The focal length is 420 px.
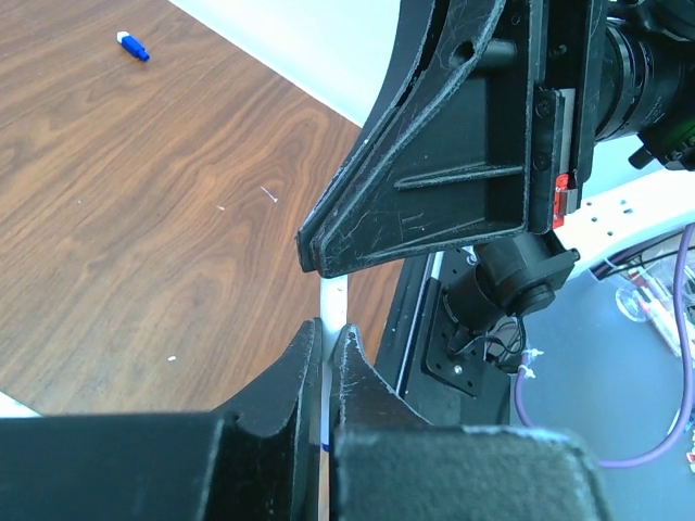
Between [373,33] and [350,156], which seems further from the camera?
[373,33]

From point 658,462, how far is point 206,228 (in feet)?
1.964

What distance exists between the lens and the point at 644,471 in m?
0.497

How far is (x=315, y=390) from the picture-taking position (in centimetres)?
9.5

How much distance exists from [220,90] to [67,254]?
0.961 ft

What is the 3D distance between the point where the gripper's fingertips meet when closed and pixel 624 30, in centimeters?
17.2

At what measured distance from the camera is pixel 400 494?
1.21 inches

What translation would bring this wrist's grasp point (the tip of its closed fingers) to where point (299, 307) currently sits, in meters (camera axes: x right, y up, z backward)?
(-0.045, -0.017, -0.256)

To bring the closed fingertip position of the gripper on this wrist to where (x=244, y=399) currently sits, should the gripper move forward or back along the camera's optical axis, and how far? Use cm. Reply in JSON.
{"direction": "back", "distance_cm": 6.5}

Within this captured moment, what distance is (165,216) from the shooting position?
15.34 inches

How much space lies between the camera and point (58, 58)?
432 mm

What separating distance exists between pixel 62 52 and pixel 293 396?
0.523 metres

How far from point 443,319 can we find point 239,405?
0.411m

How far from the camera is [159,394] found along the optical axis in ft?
1.004

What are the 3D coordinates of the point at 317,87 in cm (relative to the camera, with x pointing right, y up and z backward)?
(-5.8, 27.7, -66.2)

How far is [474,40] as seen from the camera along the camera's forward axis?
12.6cm

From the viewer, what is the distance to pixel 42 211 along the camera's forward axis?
0.338 m

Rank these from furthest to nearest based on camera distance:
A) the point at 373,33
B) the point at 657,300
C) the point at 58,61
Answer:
the point at 657,300 > the point at 373,33 > the point at 58,61

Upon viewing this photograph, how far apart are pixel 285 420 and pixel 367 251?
74 millimetres

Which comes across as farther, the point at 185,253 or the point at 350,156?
the point at 185,253

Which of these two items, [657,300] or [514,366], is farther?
[657,300]

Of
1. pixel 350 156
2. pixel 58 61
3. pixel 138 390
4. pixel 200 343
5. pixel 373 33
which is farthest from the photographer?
pixel 373 33

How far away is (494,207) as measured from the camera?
0.157m

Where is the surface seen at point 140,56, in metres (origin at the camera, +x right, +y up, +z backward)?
(-0.248, 0.240, -0.485)

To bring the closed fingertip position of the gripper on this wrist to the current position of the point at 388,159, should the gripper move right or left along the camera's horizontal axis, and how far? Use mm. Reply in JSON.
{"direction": "right", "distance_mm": 19}

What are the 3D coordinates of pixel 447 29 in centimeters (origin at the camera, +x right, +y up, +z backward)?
(3.0, 7.5, -13.5)

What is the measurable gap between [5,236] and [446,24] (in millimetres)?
348
